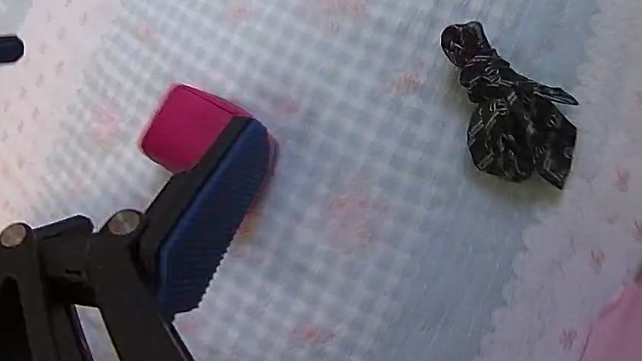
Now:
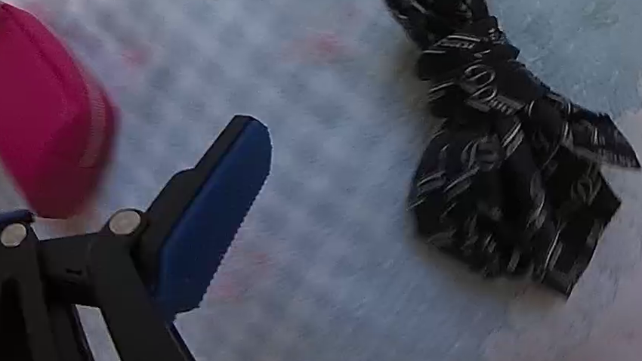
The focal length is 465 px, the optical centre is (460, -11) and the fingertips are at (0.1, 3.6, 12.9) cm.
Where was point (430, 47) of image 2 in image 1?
[466, 64]
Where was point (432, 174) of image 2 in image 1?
[476, 125]
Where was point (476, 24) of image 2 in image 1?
[486, 50]
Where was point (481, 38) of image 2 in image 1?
[489, 56]
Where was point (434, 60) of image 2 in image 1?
[468, 69]
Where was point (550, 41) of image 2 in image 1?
[525, 60]
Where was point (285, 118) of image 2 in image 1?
[392, 123]
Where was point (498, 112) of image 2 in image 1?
[503, 86]
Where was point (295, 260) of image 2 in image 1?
[406, 204]
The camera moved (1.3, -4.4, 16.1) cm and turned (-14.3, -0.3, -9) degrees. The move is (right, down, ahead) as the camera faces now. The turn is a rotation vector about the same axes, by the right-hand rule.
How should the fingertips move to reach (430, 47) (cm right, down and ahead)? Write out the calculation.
In image 1: (466, 64)
Lens distortion: small
Without the rotation = (466, 64) rotated by (14.3, 0.3, 9) degrees = (466, -52)
Shift in y = -52 - 47 = -99 px
Pixels from centre = -52 - (-11) = -41 px
Depth = (focal length * move down - pixels from centre * move ahead) / shift = (465 * (-4.4) - (-41) * 16.1) / (-99) = (-2046 - (-660.1)) / (-99) = -1385.9 / (-99) = 14.0 cm
Right of the camera = (x - centre x) * depth / focal length = (430 - 460) * 14.0 / 465 = -0.9 cm
Down from the camera = (y - centre y) * depth / focal length = (47 - (-11)) * 14.0 / 465 = 1.7 cm
From the fingertips = (right, down, depth) - fingertips = (-0.9, 1.7, 14.0) - (0.1, 3.6, 12.9) = (-1.0, -1.9, 1.1) cm
Between the fingers? no
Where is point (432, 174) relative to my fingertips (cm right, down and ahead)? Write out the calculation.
In image 1: (476, 125)
Lens distortion: small
Without the rotation = (476, 125) rotated by (14.3, 0.3, 9) degrees = (466, 7)
Shift in y = 7 - 174 = -167 px
Pixels from centre = 7 - (-11) = 18 px
Depth = (focal length * move down - pixels from centre * move ahead) / shift = (465 * (-4.4) - 18 * 16.1) / (-167) = (-2046 - 289.8) / (-167) = -2335.8 / (-167) = 14.0 cm
Right of the camera ≈ -0.9 cm
Down from the camera ≈ 5.9 cm
From the fingertips = (right, down, depth) - fingertips = (-0.9, 5.9, 14.0) - (0.1, 3.6, 12.9) = (-1.0, 2.3, 1.1) cm
Between the fingers? no
